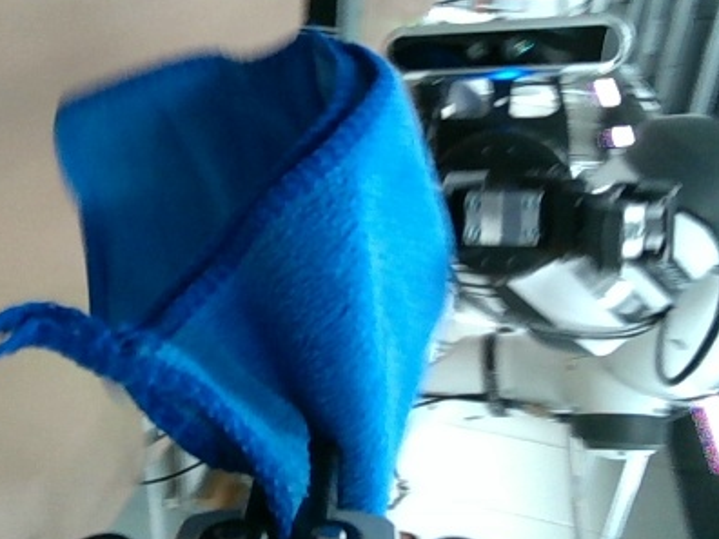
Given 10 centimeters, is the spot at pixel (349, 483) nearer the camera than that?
No

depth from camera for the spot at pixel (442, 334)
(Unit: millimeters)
448

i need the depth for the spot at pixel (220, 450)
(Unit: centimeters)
13.2

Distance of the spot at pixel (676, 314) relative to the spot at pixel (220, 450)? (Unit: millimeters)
386

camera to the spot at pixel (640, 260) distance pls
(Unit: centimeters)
31.9

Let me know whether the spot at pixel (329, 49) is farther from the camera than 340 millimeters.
No

